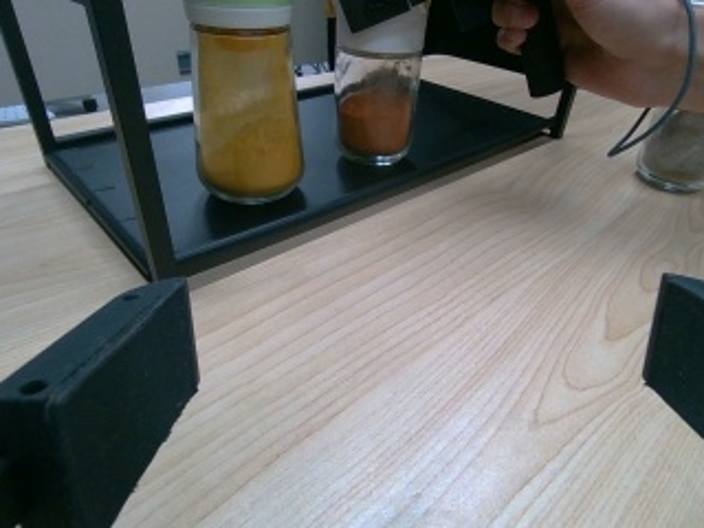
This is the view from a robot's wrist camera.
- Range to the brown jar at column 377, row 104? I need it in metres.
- Somewhere near 0.335 metres.
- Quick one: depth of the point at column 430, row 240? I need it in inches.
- Estimated at 12.1 inches.
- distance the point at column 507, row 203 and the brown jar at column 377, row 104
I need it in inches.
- It's about 4.7 inches.
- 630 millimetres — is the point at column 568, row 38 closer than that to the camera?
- Yes.
